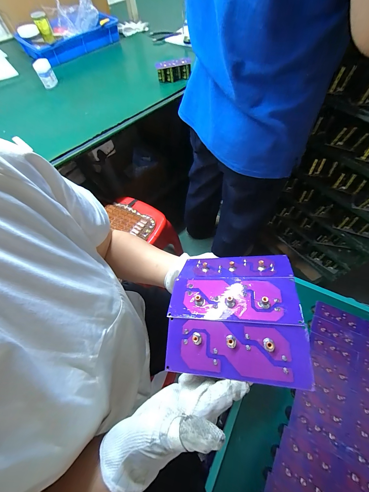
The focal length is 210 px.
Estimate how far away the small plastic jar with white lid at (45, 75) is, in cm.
86.4
